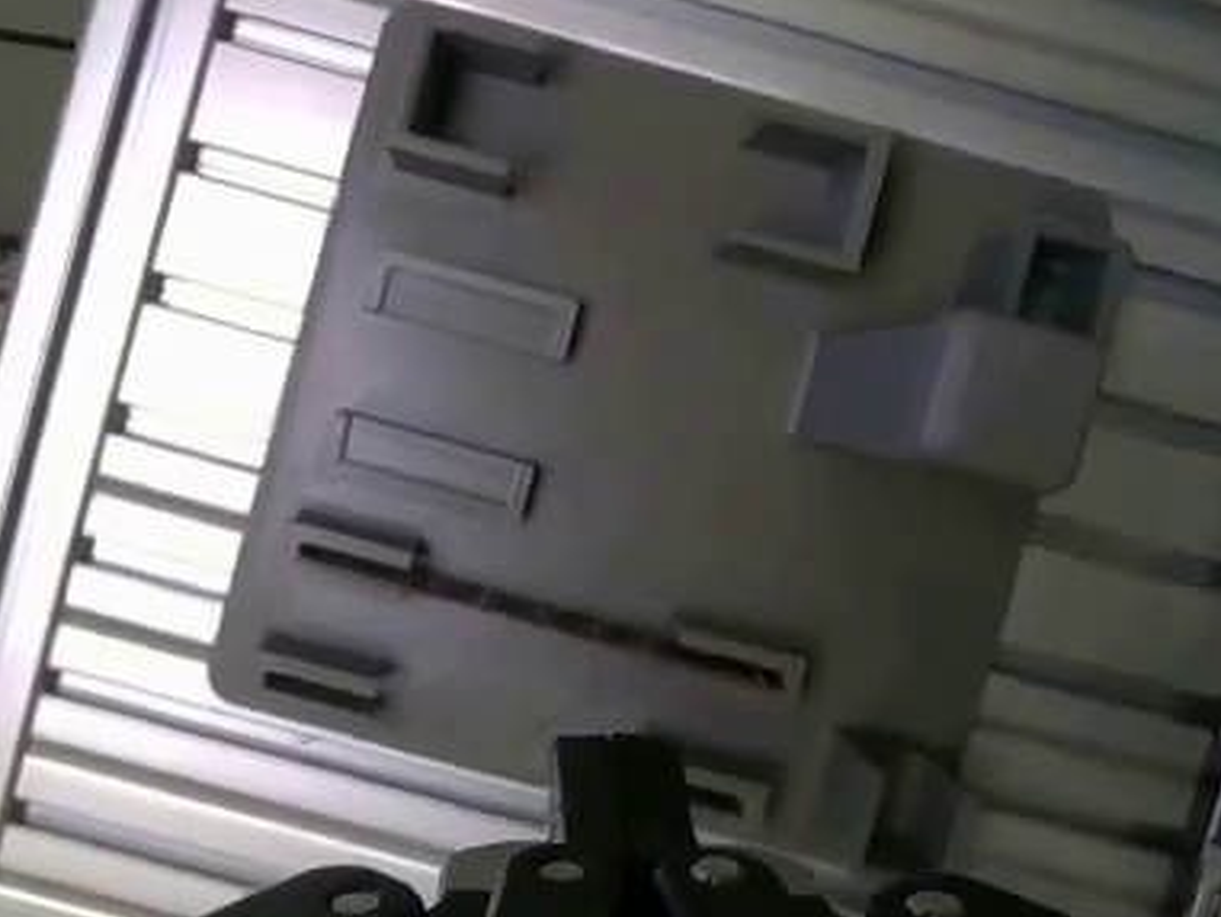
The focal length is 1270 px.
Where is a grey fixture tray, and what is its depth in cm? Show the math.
Pixel: (658, 444)
Opposite edges: (298, 345), (1022, 541)
Span in pixels = √((1022 - 298)² + (541 - 345)²) = 750 px
True span ≈ 21.6 cm
Depth = focal length · true span / span in pixels = 1270 · 21.6 / 750 = 36.6 cm
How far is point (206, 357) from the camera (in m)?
0.368
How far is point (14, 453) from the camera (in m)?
0.367
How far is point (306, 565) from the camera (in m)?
0.349
